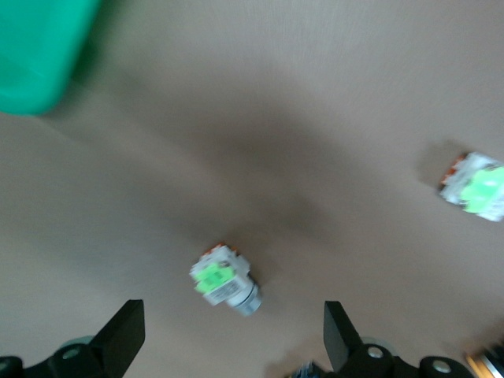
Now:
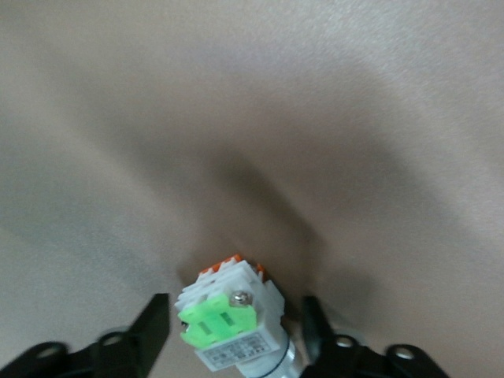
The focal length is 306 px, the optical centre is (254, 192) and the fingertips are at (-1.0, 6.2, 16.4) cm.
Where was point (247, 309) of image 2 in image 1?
[227, 269]
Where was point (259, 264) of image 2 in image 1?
[234, 247]
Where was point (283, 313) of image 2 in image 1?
[249, 270]
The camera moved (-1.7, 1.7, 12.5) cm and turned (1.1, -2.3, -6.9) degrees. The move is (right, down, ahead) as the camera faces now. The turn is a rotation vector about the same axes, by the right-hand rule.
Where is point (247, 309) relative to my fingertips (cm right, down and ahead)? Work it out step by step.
Match in image 1: (227, 269)
Lens distortion: small
Without the rotation = (227, 269) rotated by (-1.1, 2.3, 6.9) degrees = (230, 272)
Parallax in y = 272 − 309 = -37 px
Pixels from centre = 272 − 192 = 80 px
Depth = (focal length × move down − pixels from centre × move ahead) / parallax = (306 × 1.7 − 80 × 12.5) / (-37) = (520.2 − 1000) / (-37) = -479.8 / (-37) = 13.0 cm
Right of the camera = (x − centre x) × depth / focal length = (247 − 254) × 13.0 / 306 = -0.3 cm
Down from the camera = (y − centre y) × depth / focal length = (309 − 192) × 13.0 / 306 = 5.0 cm
From the fingertips = (right, down, depth) − fingertips = (-0.3, 5.0, 13.0) − (-1.0, 6.2, 16.4) = (0.7, -1.2, -3.4) cm
If I closed now, would that point be between the fingertips? maybe
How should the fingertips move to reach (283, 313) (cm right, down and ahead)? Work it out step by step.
Match in image 1: (249, 270)
Lens distortion: small
Without the rotation = (249, 270) rotated by (-1.1, 2.3, 6.9) degrees = (252, 276)
Parallax in y = 276 − 313 = -37 px
Pixels from centre = 276 − 192 = 84 px
Depth = (focal length × move down − pixels from centre × move ahead) / parallax = (306 × 1.7 − 84 × 12.5) / (-37) = (520.2 − 1050) / (-37) = -529.8 / (-37) = 14.3 cm
Right of the camera = (x − centre x) × depth / focal length = (283 − 254) × 14.3 / 306 = 1.4 cm
Down from the camera = (y − centre y) × depth / focal length = (313 − 192) × 14.3 / 306 = 5.7 cm
From the fingertips = (right, down, depth) − fingertips = (1.4, 5.7, 14.3) − (-1.0, 6.2, 16.4) = (2.4, -0.5, -2.1) cm
If I closed now, would that point be between the fingertips? maybe
